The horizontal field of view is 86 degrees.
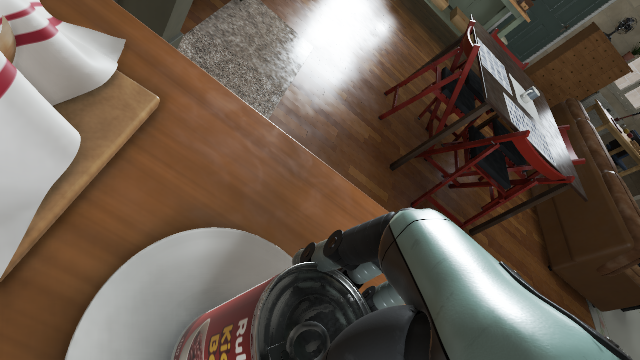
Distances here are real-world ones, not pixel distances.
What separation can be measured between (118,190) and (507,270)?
0.915ft

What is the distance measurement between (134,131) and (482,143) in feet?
6.579

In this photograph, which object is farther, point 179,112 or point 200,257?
point 179,112

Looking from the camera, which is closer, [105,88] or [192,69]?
[105,88]

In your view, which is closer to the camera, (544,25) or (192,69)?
(192,69)

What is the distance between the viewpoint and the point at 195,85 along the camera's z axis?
378 mm

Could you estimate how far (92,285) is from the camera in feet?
0.774

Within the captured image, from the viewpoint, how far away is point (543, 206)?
136.67 inches

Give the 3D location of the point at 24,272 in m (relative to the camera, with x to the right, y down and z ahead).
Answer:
(-0.186, 0.058, 0.218)

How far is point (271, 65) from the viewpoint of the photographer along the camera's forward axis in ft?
6.695

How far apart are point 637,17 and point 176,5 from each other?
7.332 meters

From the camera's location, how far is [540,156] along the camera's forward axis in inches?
70.89

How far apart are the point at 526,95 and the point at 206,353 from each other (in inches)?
100.11

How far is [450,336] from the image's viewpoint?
0.079 m

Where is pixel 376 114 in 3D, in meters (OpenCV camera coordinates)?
(0.415, -0.481, 2.538)

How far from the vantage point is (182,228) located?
0.293 m

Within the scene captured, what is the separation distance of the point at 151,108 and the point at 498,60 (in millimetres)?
2633

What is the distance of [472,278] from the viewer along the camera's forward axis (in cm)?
9.1

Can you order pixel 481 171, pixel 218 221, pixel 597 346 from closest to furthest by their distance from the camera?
1. pixel 597 346
2. pixel 218 221
3. pixel 481 171

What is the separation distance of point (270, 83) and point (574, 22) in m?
6.346

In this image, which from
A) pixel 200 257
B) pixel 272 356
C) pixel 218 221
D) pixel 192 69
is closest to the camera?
pixel 272 356

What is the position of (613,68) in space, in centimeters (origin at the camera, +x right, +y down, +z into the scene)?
(494.2, -187.8, 582.0)

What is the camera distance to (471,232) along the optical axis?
98.75 inches
